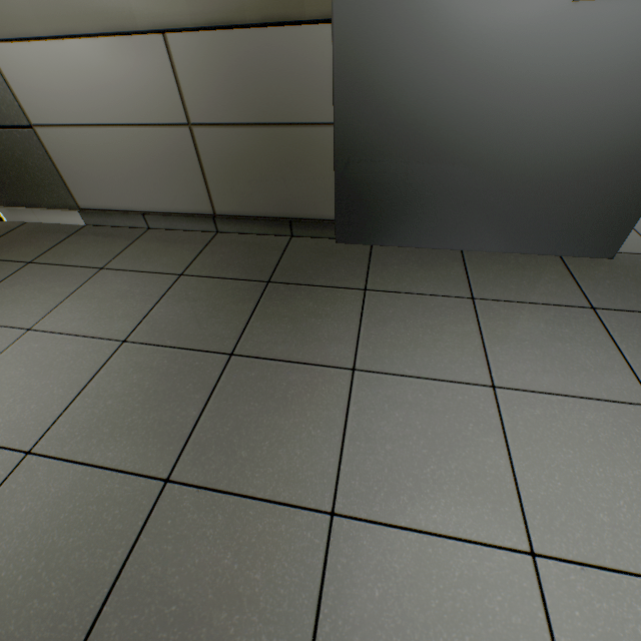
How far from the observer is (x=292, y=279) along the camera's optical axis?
1.67 meters

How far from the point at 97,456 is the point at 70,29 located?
186 centimetres

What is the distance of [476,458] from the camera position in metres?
0.97

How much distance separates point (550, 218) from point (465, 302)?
646mm

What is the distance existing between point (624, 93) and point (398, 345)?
1.30m

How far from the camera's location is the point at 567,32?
3.78ft

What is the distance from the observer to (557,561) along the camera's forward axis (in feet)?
2.55

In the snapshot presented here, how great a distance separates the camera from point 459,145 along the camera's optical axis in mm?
1454

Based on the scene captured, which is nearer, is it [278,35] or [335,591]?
[335,591]

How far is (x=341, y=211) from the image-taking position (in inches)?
69.9

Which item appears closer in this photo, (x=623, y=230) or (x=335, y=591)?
(x=335, y=591)

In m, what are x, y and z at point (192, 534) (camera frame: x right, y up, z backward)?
(-0.34, -0.57, -0.85)

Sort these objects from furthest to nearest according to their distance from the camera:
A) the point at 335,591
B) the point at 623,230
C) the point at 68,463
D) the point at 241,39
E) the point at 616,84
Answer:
the point at 623,230 → the point at 241,39 → the point at 616,84 → the point at 68,463 → the point at 335,591

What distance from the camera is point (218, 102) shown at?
159 centimetres

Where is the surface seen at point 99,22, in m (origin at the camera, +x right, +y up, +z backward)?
(-0.98, 1.32, -1.42)

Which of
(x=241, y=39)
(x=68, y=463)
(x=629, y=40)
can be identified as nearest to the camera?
(x=68, y=463)

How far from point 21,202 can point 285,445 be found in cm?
265

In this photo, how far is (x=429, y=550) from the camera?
81 centimetres

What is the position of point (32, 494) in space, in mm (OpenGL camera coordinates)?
(-852, -514, -948)

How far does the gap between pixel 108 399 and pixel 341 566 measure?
97cm

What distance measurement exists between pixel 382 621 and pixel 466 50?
1839 millimetres

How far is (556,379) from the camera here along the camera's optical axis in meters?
1.16
